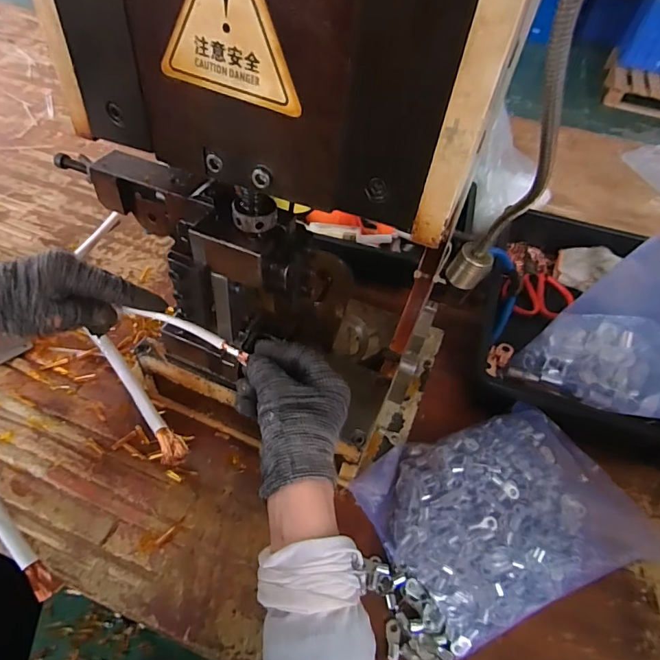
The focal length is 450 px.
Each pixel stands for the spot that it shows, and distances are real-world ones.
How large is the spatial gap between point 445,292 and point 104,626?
0.96m

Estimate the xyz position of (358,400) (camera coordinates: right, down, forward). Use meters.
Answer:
(0.026, 0.067, 0.416)

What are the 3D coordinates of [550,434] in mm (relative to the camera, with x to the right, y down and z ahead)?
(222, 108, 465)

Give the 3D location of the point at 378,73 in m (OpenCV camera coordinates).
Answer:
(0.020, -0.109, 0.200)

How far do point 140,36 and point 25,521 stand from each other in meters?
0.40

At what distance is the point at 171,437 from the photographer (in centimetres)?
36.8

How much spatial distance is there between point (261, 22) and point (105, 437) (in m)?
0.40

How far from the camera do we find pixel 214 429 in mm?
465

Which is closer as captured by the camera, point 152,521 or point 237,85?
point 237,85

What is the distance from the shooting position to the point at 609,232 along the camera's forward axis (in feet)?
2.16

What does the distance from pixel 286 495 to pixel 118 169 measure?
27.3cm

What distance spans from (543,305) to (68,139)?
88.3 centimetres

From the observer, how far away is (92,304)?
1.182 feet

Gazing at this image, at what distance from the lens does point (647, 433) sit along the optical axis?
0.45 metres

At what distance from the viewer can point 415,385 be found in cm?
51.5

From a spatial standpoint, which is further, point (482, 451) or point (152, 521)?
point (482, 451)

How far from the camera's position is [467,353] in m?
0.58

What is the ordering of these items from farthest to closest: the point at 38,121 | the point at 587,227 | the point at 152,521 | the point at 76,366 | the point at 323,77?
1. the point at 38,121
2. the point at 587,227
3. the point at 76,366
4. the point at 152,521
5. the point at 323,77

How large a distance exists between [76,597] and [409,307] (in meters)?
0.99

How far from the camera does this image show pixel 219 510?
0.41m

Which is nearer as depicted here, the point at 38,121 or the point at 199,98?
the point at 199,98

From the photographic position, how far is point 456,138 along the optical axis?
0.668 feet

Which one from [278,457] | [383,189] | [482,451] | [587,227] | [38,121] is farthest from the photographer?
[38,121]
